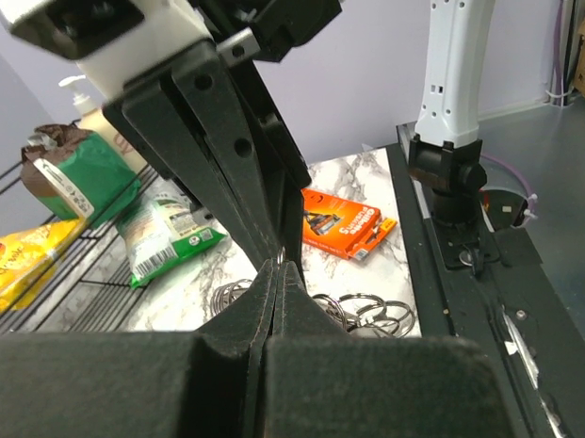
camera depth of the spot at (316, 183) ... 29 inches
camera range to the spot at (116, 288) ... 27 inches
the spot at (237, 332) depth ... 3 inches
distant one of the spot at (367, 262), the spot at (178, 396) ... the spot at (367, 262)
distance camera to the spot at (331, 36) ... 27 inches
